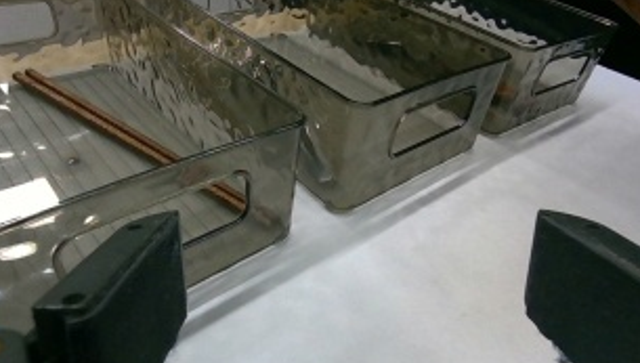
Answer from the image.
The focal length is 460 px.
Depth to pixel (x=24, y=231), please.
Its depth is about 147 millimeters.

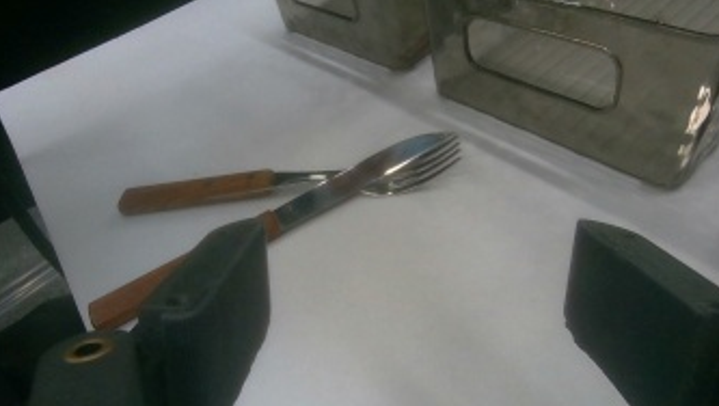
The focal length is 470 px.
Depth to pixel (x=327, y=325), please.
Its depth is about 202 millimeters.

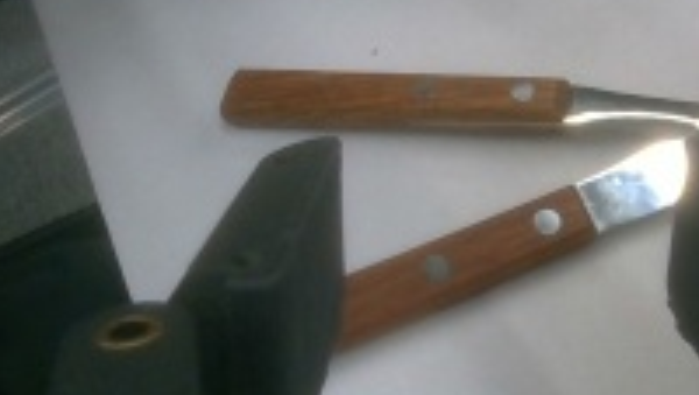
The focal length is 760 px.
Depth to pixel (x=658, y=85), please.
Its depth is about 190 millimeters.

